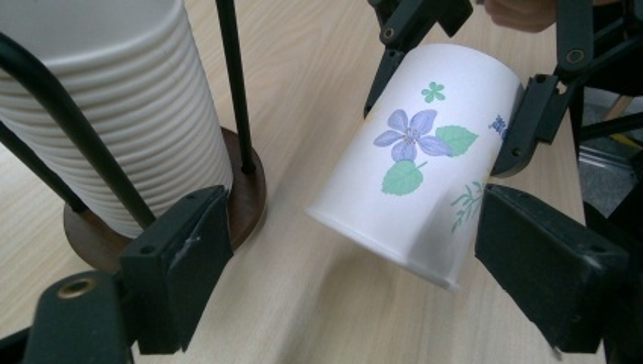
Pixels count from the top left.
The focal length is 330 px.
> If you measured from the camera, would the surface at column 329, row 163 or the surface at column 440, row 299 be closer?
surface at column 440, row 299
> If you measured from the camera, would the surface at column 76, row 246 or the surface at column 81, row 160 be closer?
surface at column 81, row 160
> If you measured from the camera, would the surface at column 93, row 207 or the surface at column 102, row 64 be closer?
surface at column 102, row 64
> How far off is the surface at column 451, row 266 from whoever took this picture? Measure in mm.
108
